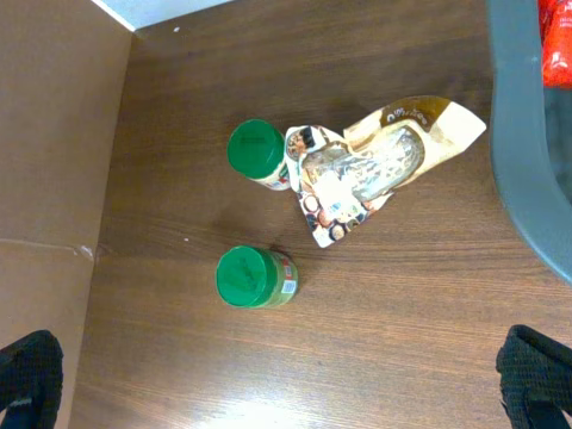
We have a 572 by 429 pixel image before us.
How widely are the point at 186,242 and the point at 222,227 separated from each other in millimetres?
66

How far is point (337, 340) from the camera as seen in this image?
1.453 ft

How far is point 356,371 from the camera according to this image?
426mm

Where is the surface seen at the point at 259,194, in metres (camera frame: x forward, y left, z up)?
(0.531, 0.036, 0.027)

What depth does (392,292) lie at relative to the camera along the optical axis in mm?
424

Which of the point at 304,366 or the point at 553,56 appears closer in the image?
the point at 553,56

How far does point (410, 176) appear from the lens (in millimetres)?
428

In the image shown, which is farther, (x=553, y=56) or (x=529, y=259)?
(x=529, y=259)

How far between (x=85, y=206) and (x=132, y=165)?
3.96 inches

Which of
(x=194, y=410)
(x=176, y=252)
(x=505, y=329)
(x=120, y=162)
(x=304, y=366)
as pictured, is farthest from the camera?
(x=120, y=162)

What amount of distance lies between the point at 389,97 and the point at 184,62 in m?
0.365

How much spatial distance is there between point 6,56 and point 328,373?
0.593 meters

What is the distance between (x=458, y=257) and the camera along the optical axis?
39.9 cm

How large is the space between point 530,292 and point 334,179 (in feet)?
0.749

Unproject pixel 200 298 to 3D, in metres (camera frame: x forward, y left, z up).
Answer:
(0.544, 0.118, -0.117)

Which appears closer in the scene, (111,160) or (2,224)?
(2,224)

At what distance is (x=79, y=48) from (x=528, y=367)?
0.738 meters

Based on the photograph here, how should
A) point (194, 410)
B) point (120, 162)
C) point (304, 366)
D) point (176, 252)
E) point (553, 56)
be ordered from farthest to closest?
point (120, 162)
point (176, 252)
point (194, 410)
point (304, 366)
point (553, 56)

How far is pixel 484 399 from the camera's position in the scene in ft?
1.194

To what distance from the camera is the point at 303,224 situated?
0.492m

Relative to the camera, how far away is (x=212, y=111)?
601 millimetres

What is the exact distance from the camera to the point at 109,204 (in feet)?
2.195

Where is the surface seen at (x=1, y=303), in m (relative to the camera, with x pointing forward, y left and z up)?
(0.531, 0.380, -0.119)
